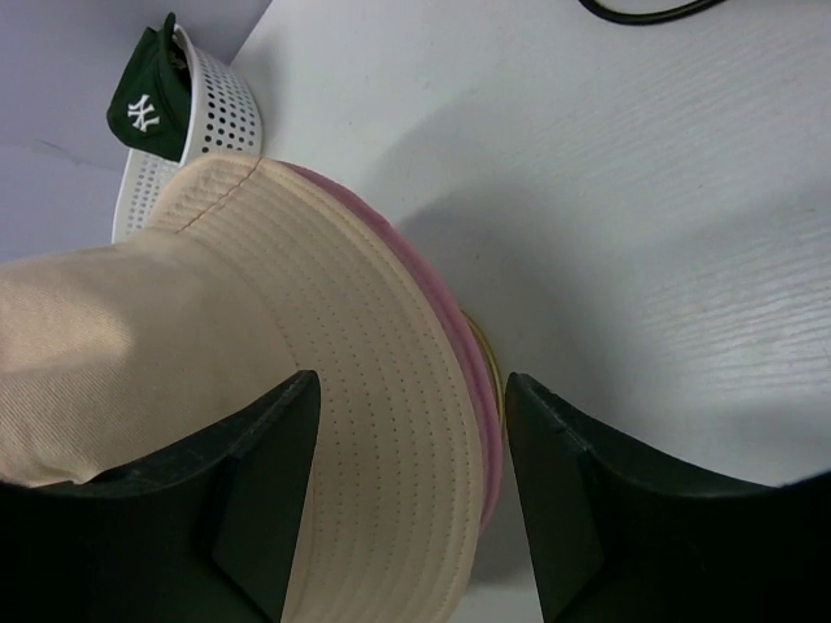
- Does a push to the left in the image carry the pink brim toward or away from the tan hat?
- Toward
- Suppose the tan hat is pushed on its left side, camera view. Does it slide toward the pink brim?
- Yes
